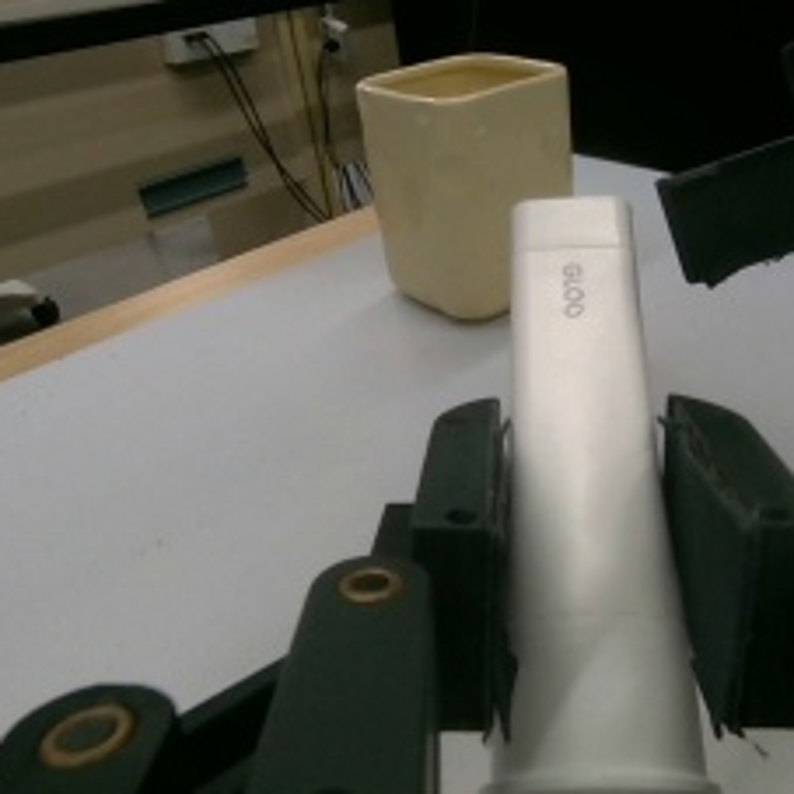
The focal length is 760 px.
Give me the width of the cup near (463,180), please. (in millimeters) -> roughly 95 millimeters
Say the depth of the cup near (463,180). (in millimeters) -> roughly 334 millimeters
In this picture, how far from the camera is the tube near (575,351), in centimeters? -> roughly 9.6 centimeters
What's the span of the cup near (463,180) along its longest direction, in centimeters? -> roughly 13.9 centimeters
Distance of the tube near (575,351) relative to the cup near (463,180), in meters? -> roughly 0.259 meters
